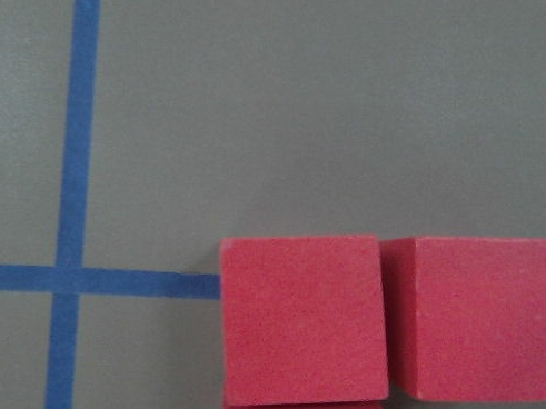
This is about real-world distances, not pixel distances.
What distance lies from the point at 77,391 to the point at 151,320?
0.124ft

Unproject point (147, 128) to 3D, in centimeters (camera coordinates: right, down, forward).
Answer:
(-5.0, -3.0, 20.6)

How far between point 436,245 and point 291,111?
85 mm

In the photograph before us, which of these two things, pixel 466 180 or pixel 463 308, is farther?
pixel 466 180

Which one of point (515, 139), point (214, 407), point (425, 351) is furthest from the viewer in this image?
point (515, 139)

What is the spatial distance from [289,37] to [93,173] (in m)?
0.097

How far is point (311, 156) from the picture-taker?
0.211m

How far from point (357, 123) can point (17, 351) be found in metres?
0.160

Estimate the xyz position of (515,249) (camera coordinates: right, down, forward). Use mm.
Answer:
(76, 14, 161)

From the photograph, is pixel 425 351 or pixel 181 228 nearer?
pixel 425 351

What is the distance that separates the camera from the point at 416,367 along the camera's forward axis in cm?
15.7

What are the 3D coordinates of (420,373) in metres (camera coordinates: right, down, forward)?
(0.045, 0.051, 0.155)

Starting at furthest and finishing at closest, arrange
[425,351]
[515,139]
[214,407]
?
[515,139]
[214,407]
[425,351]

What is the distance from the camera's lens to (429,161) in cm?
21.6

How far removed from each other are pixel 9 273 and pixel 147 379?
0.066 meters

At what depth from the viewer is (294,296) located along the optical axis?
155mm

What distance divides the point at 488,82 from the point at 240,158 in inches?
4.37

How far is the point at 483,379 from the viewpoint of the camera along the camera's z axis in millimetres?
156

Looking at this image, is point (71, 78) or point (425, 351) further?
point (71, 78)

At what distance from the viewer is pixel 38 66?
8.04 inches

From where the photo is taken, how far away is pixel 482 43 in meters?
0.222

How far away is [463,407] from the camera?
0.682ft

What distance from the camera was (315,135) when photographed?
0.212 metres
